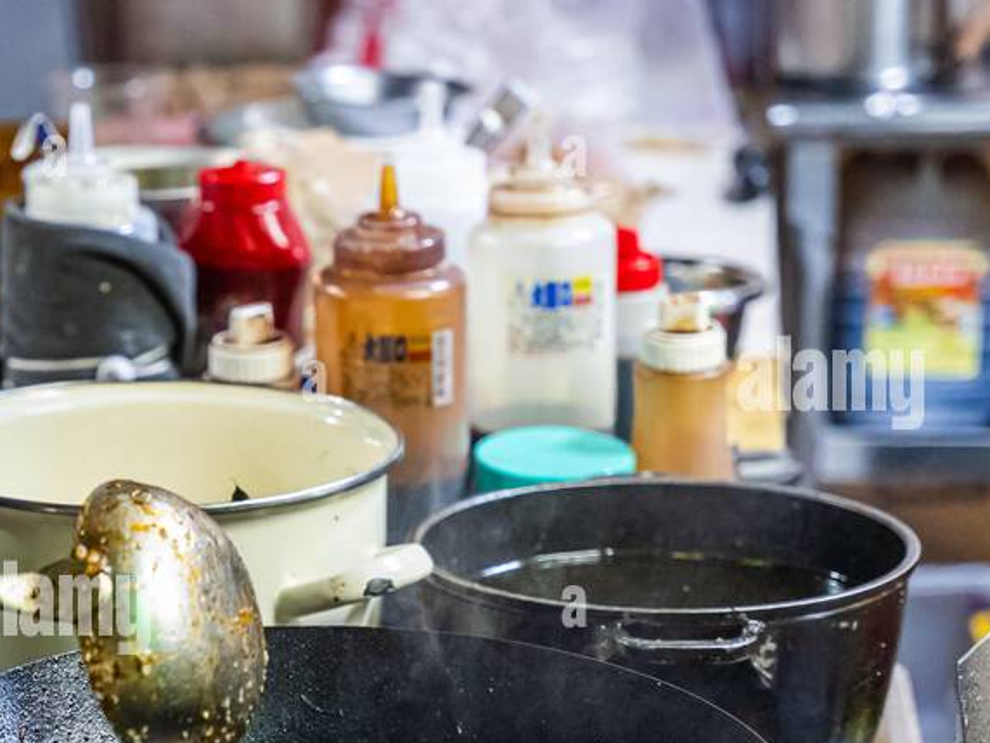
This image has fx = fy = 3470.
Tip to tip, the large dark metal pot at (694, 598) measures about 0.2 m.
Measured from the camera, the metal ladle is 1.3 m away.
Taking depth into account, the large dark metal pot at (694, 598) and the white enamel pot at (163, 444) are 0.3 m apart.
